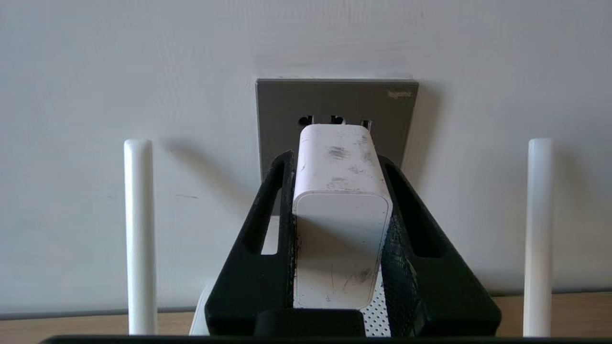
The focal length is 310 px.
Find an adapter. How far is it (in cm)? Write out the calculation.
Pixel: (342, 210)
Endpoints: (294, 214), (390, 217)
Size in the image = √((390 − 294)² + (217 − 214)²) = 96 px
True size ≈ 2.9 cm
Distance from the camera = focal length × true size / size in the image = 310 × 2.9 / 96 = 9.4 cm
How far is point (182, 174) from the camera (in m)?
0.194
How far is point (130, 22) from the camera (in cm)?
15.0
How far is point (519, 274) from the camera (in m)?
0.268
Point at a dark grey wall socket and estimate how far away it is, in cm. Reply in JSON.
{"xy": [334, 102], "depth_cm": 16.8}
